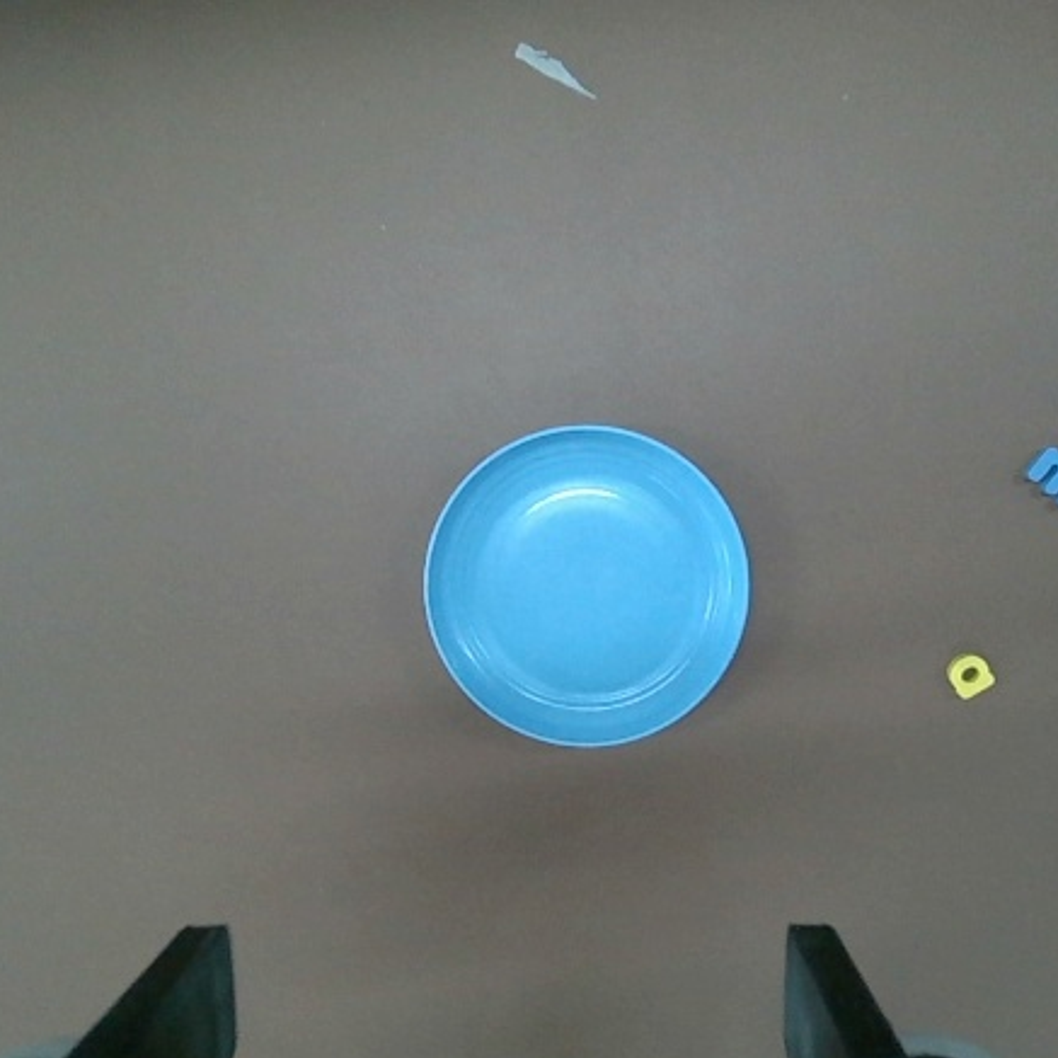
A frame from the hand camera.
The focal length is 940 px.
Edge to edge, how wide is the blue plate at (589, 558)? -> I'd say 19.6 cm.
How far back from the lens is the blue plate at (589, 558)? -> It's about 58.7 cm away.
